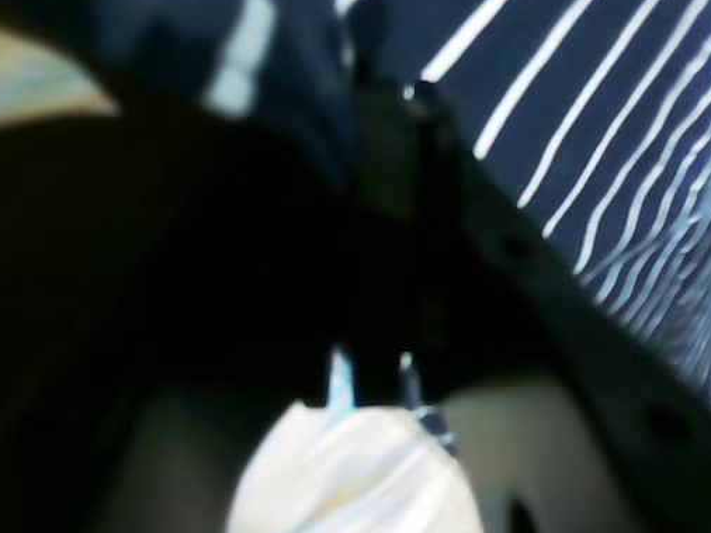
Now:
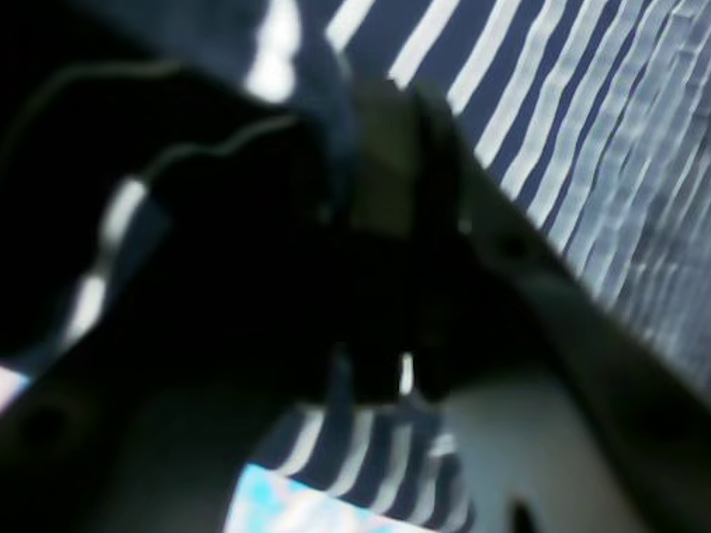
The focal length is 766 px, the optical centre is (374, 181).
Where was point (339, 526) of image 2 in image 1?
hidden
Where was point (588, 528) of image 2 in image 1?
on the gripper
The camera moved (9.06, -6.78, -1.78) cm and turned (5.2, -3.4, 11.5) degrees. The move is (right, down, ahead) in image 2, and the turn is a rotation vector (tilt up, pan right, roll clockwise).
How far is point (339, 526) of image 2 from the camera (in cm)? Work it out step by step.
In image 1: hidden, so can't triangulate
Depth by eye ≈ 23.8 cm
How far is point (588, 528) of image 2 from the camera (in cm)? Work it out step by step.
In image 1: it moves with the camera, so can't triangulate
Depth by eye ≈ 6.7 cm
